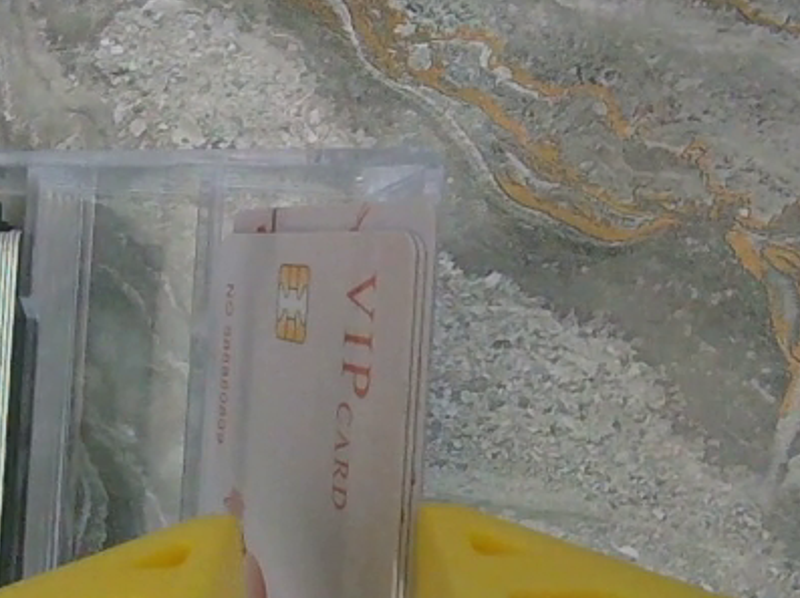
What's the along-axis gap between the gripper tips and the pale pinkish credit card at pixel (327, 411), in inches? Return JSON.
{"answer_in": 0.7}

